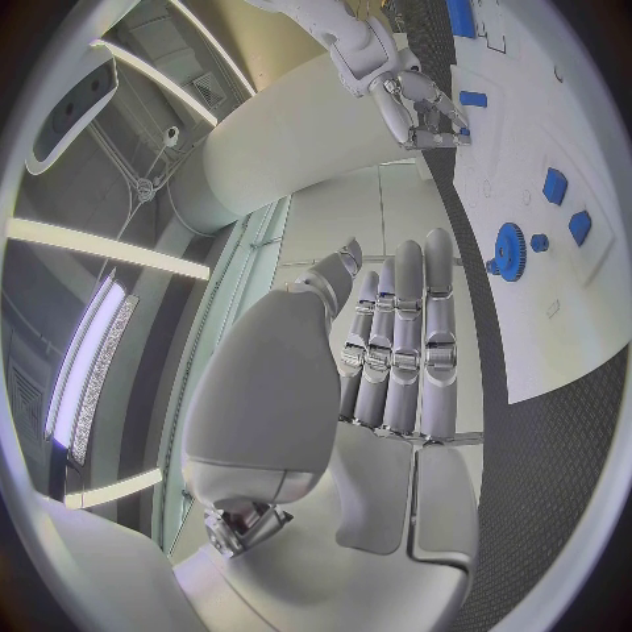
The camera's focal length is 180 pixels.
<question>What's the range from the camera to the point at (249, 241)? (in meters)</question>
<answer>2.11</answer>
<question>is the point at (213, 159) behind the point at (170, 229) depth-wise</question>
<answer>no</answer>
<question>What distance separates the point at (233, 133) from the camera? (in meters)</question>
<answer>0.97</answer>
